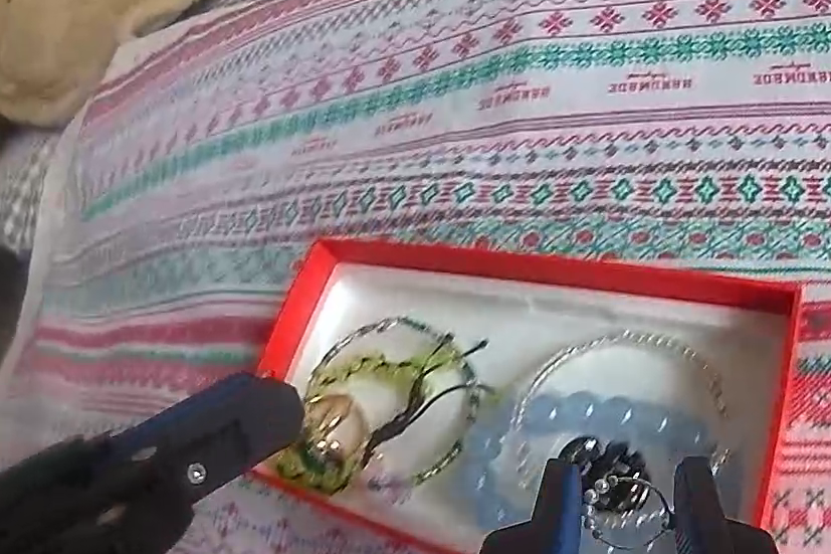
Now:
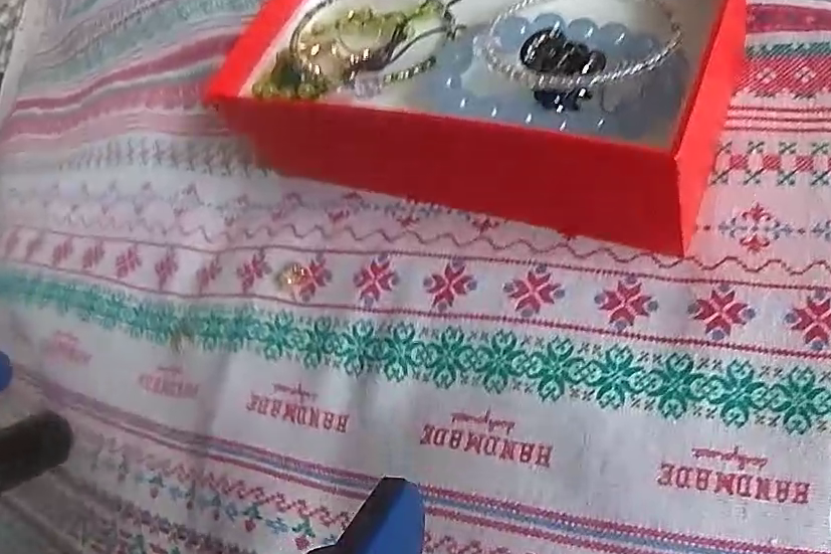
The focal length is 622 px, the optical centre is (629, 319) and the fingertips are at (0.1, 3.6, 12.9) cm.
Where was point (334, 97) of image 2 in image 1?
[358, 494]
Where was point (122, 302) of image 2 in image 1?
out of view
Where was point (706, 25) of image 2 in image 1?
[764, 413]
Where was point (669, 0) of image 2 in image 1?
[715, 359]
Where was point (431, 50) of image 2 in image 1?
[455, 425]
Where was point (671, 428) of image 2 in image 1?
out of view
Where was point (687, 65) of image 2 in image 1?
[739, 473]
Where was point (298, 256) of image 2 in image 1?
out of view
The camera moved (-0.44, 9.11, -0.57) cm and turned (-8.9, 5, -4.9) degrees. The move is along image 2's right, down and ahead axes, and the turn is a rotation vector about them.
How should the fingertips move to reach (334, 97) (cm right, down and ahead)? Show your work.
In image 1: (358, 494)
Lens distortion: too large to triangulate
Depth: about 18.2 cm
Right of the camera: about -9.9 cm
Down from the camera: about -7.5 cm
From the fingertips = (right, down, depth) - fingertips = (-9.9, -7.5, 18.2) - (0.1, 3.6, 12.9) = (-10.0, -11.1, 5.3) cm
Between the fingers? no
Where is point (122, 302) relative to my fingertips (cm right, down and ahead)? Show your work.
In image 1: out of view, so can't triangulate
Depth: about 20.5 cm
Right of the camera: about -22.3 cm
Down from the camera: about -0.8 cm
From the fingertips = (right, down, depth) - fingertips = (-22.3, -0.8, 20.5) - (0.1, 3.6, 12.9) = (-22.4, -4.4, 7.6) cm
Between the fingers? no
